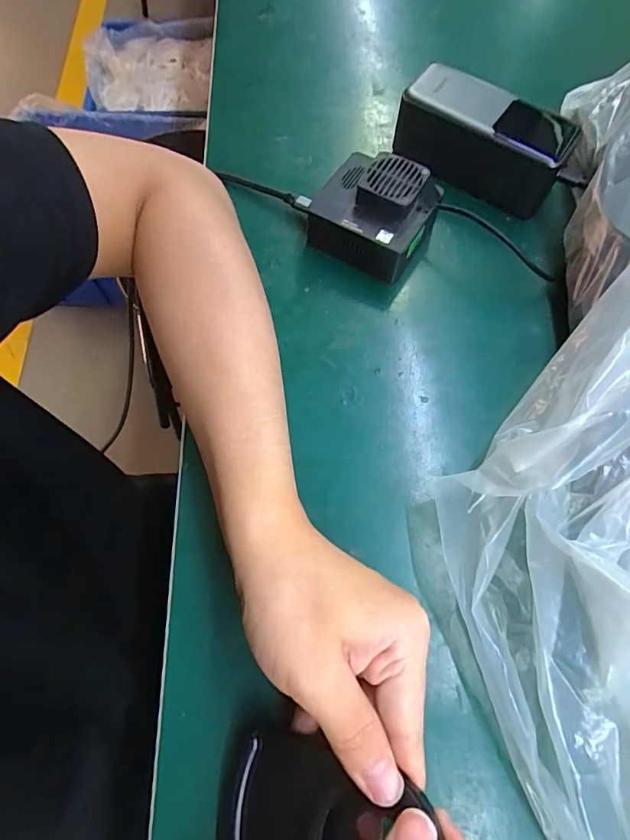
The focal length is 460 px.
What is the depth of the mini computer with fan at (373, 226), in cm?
34.2
